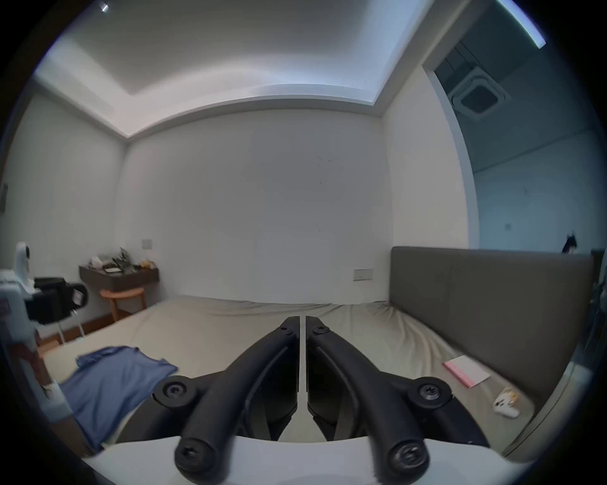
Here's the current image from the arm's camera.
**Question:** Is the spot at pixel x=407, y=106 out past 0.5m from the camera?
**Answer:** Yep.

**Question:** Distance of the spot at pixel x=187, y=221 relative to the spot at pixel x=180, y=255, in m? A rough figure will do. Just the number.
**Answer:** 0.3

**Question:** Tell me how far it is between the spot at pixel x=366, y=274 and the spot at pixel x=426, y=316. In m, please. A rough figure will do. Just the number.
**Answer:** 0.7

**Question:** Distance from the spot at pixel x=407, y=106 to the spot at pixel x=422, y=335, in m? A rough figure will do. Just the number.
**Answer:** 1.6

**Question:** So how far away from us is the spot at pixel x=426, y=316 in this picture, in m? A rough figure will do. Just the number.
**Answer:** 0.9

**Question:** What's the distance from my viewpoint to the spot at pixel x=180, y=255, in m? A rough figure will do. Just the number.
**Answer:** 1.5

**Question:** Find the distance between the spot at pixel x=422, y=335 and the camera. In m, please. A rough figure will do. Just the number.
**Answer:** 0.8

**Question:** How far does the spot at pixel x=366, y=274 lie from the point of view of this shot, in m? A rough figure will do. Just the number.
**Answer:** 1.5

